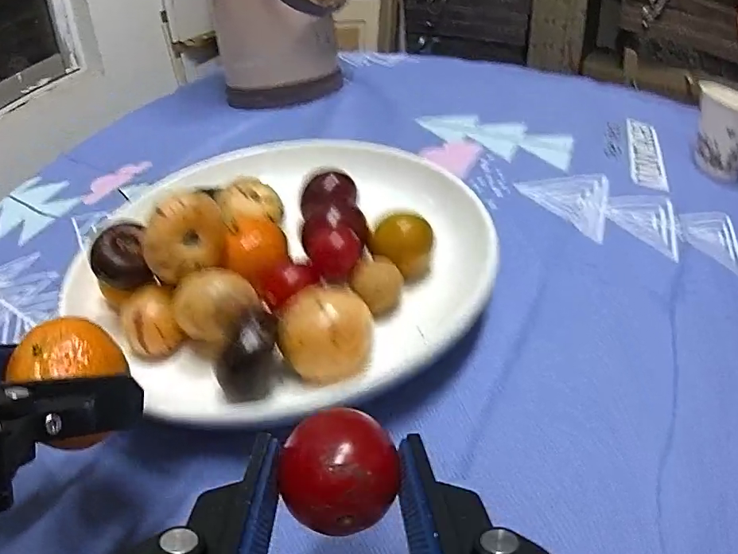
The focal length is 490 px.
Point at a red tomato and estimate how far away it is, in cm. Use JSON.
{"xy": [332, 251], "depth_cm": 24.3}
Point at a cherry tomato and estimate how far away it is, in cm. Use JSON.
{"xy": [336, 467], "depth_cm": 10.8}
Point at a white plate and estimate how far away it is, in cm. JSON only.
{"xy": [438, 298], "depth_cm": 25.3}
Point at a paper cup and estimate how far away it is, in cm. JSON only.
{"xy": [730, 115], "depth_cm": 31.6}
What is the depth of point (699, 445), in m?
0.181
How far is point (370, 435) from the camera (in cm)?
11.4
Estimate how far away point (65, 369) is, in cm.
13.9
